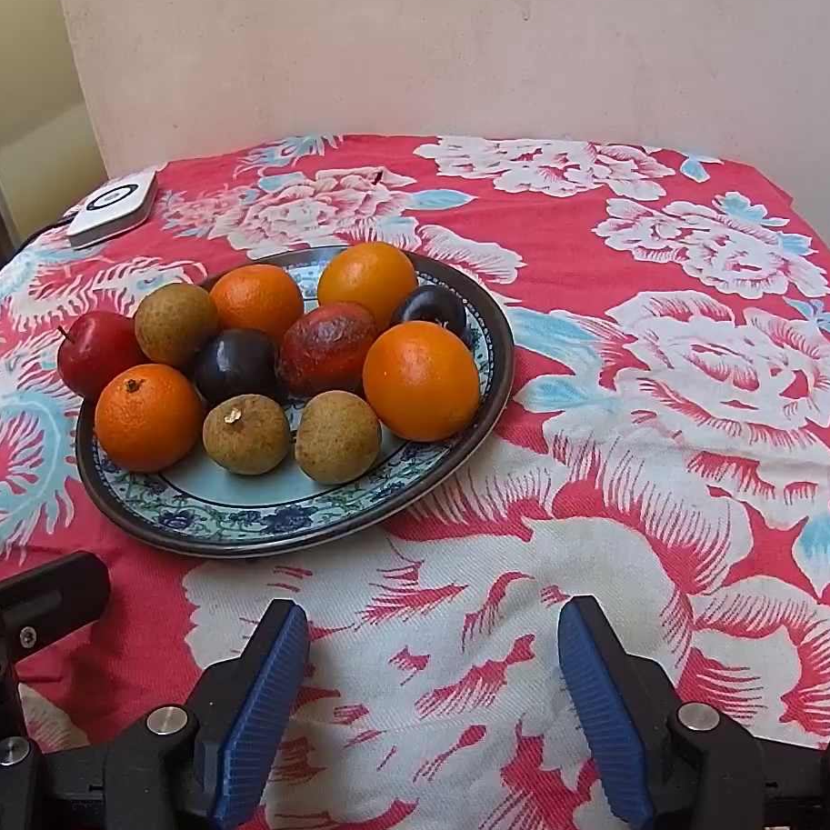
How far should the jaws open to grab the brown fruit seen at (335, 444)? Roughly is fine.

About 22 mm.

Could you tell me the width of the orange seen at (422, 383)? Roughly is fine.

About 29 mm.

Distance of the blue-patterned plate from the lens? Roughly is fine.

About 148 mm.

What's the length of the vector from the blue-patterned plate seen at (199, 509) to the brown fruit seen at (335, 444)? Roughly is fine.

About 45 mm.

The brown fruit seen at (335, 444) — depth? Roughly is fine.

About 142 mm.

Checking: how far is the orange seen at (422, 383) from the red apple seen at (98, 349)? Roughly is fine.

About 105 mm.

